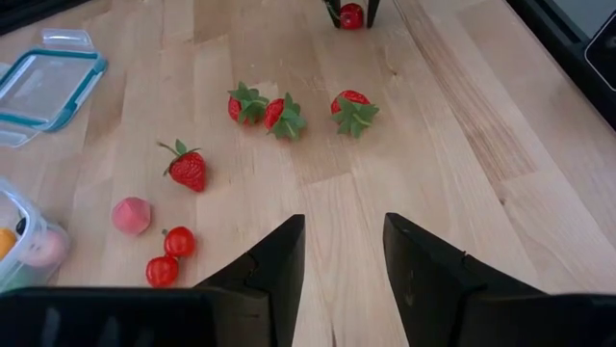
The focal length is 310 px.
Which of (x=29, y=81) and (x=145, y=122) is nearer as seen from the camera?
(x=145, y=122)

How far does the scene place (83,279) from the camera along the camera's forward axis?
272 mm

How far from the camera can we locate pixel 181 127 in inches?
12.82

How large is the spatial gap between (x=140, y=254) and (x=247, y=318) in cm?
26.3

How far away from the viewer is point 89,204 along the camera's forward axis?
12.17 inches

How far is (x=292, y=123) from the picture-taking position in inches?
10.45

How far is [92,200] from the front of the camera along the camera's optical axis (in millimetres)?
311

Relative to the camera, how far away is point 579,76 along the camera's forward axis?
0.797 feet

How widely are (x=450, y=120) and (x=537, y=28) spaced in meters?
0.126

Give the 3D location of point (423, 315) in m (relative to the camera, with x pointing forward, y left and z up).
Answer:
(0.073, -0.026, -0.033)

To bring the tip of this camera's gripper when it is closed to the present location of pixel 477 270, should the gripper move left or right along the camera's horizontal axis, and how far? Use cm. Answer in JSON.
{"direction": "right", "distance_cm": 2.6}

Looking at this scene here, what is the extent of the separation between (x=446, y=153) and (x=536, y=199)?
2.67 inches

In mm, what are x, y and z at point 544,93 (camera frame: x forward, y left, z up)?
(248, -188, 67)

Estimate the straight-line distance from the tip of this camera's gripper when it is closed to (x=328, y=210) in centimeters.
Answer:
13.7

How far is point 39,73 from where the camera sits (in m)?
0.427

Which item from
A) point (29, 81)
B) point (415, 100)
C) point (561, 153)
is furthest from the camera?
point (29, 81)

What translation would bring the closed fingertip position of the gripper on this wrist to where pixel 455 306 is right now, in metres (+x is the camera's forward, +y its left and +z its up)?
(-0.050, -0.018, -0.006)

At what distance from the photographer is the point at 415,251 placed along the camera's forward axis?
0.077m

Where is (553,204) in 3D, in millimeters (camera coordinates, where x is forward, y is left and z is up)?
(211, -166, -19)

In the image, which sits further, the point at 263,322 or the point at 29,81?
the point at 29,81

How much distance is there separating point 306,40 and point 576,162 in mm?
266

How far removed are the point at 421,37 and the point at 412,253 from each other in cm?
28.7

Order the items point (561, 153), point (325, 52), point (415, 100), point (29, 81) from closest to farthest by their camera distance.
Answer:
point (561, 153), point (415, 100), point (325, 52), point (29, 81)

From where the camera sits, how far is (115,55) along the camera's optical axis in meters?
0.414

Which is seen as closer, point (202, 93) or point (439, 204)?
point (439, 204)

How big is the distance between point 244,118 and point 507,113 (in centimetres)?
22.2

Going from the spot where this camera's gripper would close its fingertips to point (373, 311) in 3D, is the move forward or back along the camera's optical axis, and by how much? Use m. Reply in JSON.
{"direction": "forward", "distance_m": 0.098}
